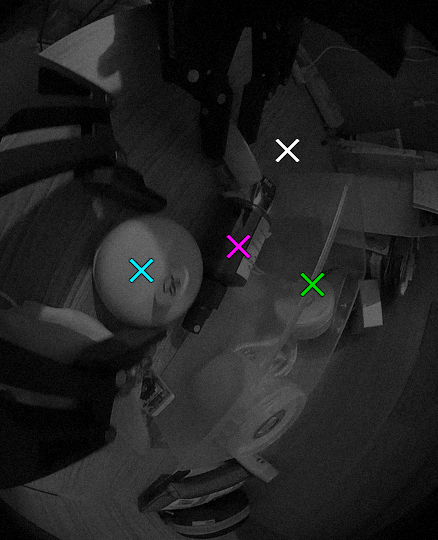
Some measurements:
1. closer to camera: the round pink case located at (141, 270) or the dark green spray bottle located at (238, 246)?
the round pink case
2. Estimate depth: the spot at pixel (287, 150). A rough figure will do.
20 centimeters
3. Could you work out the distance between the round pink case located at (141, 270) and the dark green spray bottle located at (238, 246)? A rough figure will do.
6 centimeters
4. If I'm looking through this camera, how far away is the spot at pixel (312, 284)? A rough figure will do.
11 centimeters
